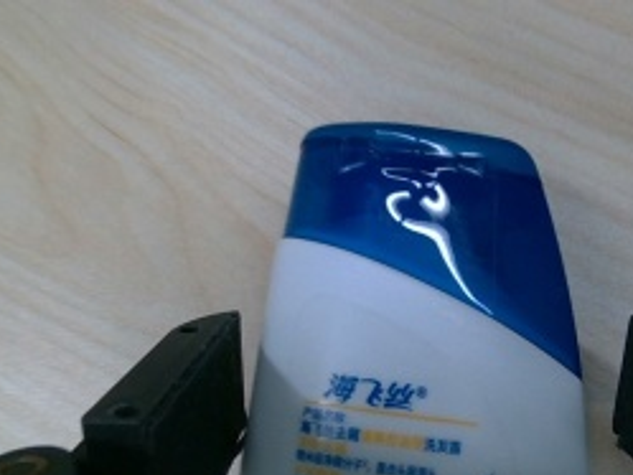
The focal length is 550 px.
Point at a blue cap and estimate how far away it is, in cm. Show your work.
Pixel: (469, 219)
Edges: (304, 142), (560, 265)
Span in pixels = √((560 − 304)² + (265 − 142)²) = 284 px
Real span ≈ 4.7 cm
Distance = focal length × real span / span in pixels = 550 × 4.7 / 284 = 9.1 cm
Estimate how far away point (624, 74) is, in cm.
12.2
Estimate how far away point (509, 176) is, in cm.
8.7
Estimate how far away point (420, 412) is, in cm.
7.9
